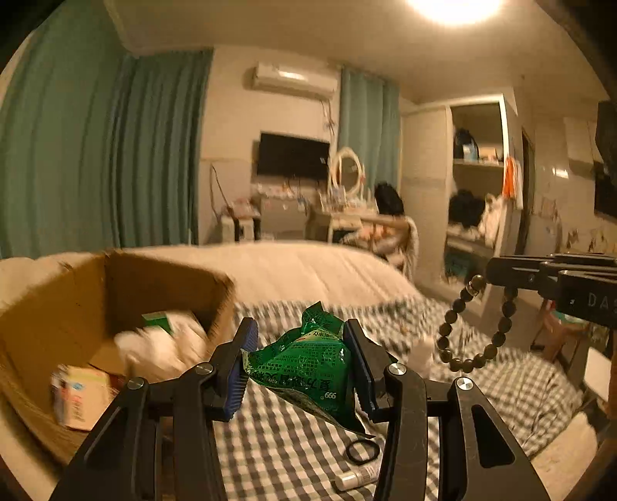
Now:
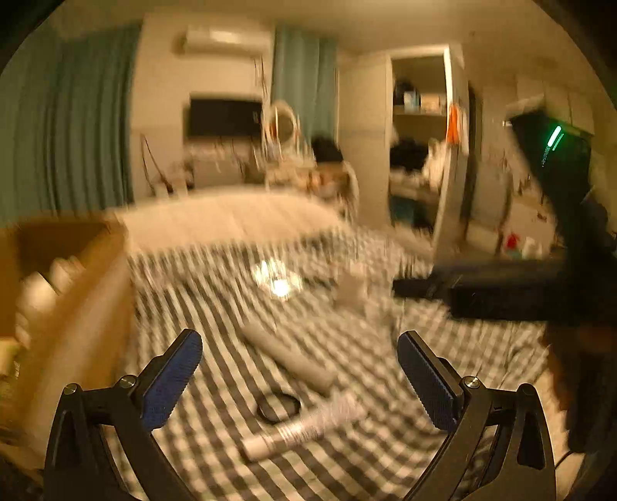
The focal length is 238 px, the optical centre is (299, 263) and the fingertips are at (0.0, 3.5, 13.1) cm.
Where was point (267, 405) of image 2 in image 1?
[354, 449]
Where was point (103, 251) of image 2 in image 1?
[226, 312]
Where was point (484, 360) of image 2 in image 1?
[517, 422]
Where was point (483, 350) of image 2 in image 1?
[517, 413]
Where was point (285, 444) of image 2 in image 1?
[370, 479]
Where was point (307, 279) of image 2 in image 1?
[383, 340]
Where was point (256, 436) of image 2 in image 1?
[349, 472]
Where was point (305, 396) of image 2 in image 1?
[383, 443]
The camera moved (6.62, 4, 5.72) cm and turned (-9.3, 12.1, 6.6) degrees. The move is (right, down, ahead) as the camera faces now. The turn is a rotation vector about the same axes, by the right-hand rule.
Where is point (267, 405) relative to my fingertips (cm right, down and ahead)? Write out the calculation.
Same point in image 1: (354, 449)
Lens distortion: too large to triangulate
Estimated depth ≈ 18.9 cm
Right of the camera ≈ -2.9 cm
Down from the camera ≈ 13.0 cm
From the fingertips = (right, down, depth) - fingertips = (-2.9, 13.0, 18.9) - (0.0, 3.5, 13.1) = (-2.9, 9.5, 5.8) cm
Would the fingertips close on that exact spot? no
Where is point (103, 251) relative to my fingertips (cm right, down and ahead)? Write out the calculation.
Same point in image 1: (226, 312)
Lens distortion: too large to triangulate
Estimated depth ≈ 16.9 cm
Right of the camera ≈ -18.6 cm
Down from the camera ≈ -1.2 cm
From the fingertips = (right, down, depth) - fingertips = (-18.6, -1.2, 16.9) - (0.0, 3.5, 13.1) = (-18.6, -4.7, 3.8) cm
Would the fingertips close on that exact spot? no
